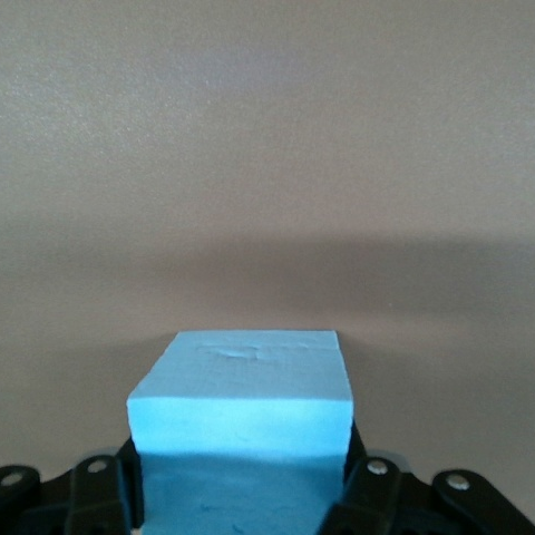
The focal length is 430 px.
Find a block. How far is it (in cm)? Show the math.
Pixel: (241, 415)
Opposite edges: (132, 433), (349, 433)
Size in the image = 349 - 132 = 217 px
Actual size ~ 6.0 cm
Distance = focal length * actual size / size in the image = 430 * 6.0 / 217 = 11.9 cm
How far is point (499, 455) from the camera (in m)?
0.184
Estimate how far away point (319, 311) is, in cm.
17.0
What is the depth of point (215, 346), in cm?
15.6
